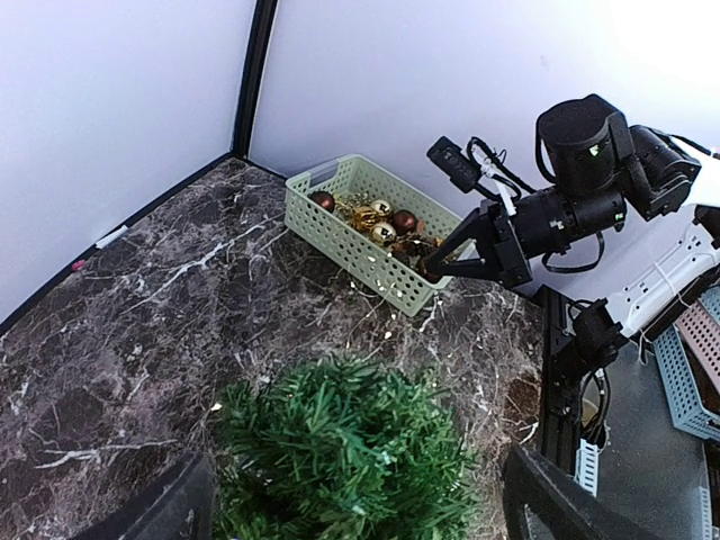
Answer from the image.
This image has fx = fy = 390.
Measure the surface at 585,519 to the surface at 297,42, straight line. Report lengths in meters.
0.777 meters

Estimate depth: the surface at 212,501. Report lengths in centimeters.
9.1 centimeters

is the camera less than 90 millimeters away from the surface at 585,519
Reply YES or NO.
YES

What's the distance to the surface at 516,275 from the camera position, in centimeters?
31.6 centimeters

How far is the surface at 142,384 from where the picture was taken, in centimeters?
39.0 centimeters

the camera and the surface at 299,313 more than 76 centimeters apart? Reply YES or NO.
NO

